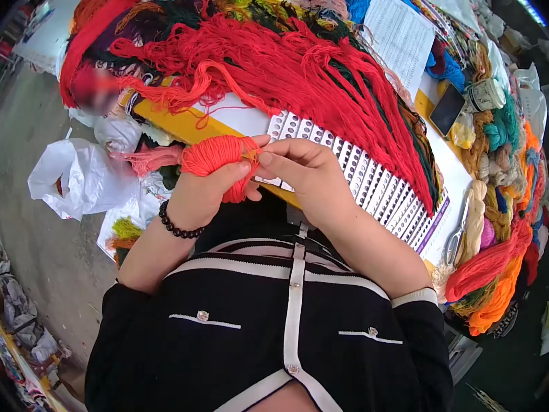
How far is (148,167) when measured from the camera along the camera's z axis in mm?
872

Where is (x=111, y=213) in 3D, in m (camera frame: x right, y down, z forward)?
(-0.970, 0.044, 0.993)

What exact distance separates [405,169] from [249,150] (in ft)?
1.14

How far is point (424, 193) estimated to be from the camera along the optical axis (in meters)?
0.39

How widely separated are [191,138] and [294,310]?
351mm

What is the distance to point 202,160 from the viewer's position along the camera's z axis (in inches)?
8.53

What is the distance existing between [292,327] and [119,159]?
36.69 inches

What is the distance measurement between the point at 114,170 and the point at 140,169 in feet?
0.50

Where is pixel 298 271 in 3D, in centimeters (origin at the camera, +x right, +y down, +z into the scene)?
(3.0, 8.2, 25.9)

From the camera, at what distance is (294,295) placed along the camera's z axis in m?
0.22

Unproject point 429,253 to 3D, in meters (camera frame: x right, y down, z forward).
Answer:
(0.404, 0.122, 0.436)

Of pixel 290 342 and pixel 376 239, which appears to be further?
pixel 376 239

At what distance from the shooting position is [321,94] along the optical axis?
1.142ft

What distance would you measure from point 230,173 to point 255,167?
33 millimetres

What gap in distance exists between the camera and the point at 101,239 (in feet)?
3.20

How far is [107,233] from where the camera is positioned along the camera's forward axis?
97.4 cm

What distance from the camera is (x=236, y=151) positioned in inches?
9.04

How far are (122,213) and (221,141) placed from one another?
1.11 meters

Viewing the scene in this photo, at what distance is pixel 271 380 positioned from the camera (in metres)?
0.15
